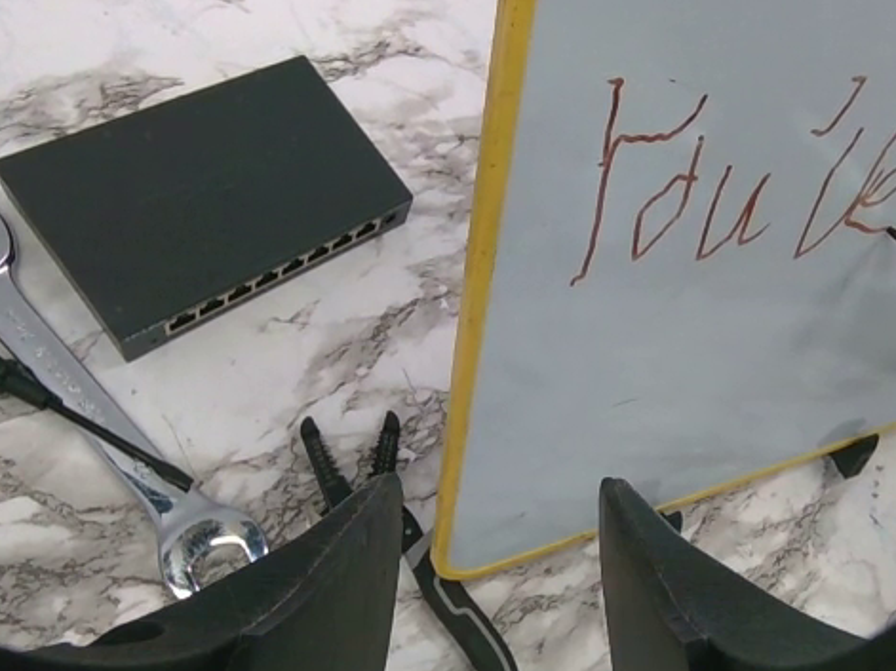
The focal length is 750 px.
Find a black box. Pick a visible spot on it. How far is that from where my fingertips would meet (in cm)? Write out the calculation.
Where the fingertips would meet: pixel (499, 495), depth ≈ 14.9 cm
Black box: pixel (174, 210), depth ≈ 34.2 cm
Ahead = object depth − fingertip depth = 34.2 − 14.9 = 19.3 cm
Right of the fingertips ≈ -15.9 cm
Down from the fingertips ≈ -10.7 cm
Distance = √(ahead² + right² + down²) = √(19.3² + (-15.9)² + (-10.7)²) = 27.2 cm
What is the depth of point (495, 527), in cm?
30.1
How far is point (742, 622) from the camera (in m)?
0.077
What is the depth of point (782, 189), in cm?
20.7
